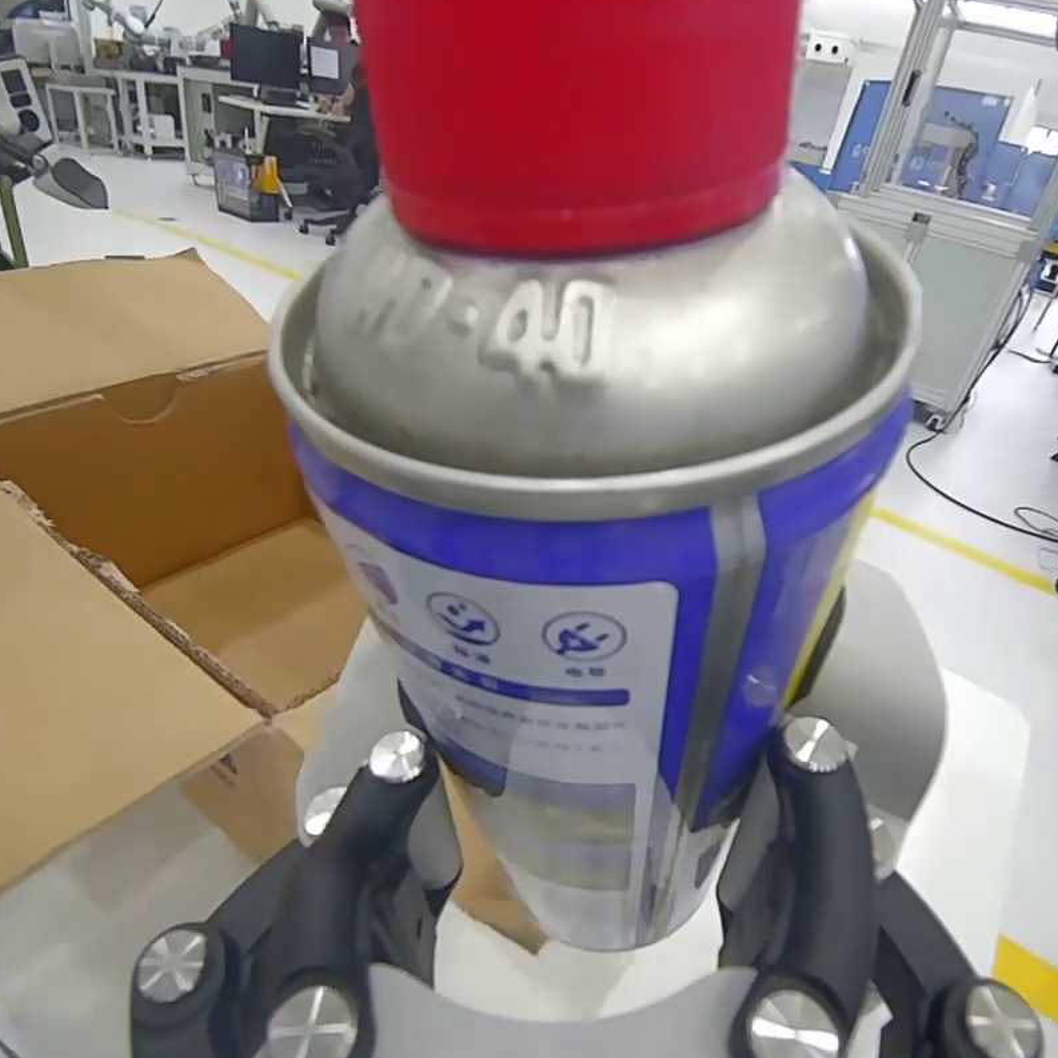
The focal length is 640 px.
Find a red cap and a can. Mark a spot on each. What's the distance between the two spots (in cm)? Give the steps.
Red cap: at (570, 66), depth ≈ 4.1 cm
Can: at (603, 561), depth ≈ 5.4 cm
Gap in the image plane ≈ 3.2 cm
Depth gap = 5.4 - 4.1 = 1.3 cm
Total distance = √(gap in the image plane² + depth gap²) = √(3.2² + 1.3²) = 3.5 cm
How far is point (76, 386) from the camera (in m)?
0.39
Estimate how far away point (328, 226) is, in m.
4.36
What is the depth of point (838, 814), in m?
0.08
